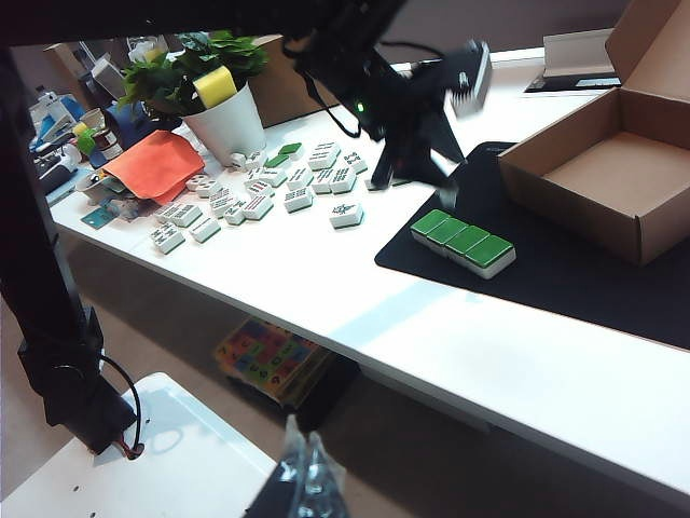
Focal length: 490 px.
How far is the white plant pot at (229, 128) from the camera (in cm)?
107.5
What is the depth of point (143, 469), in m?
0.526
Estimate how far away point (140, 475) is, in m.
0.522
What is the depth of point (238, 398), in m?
1.580
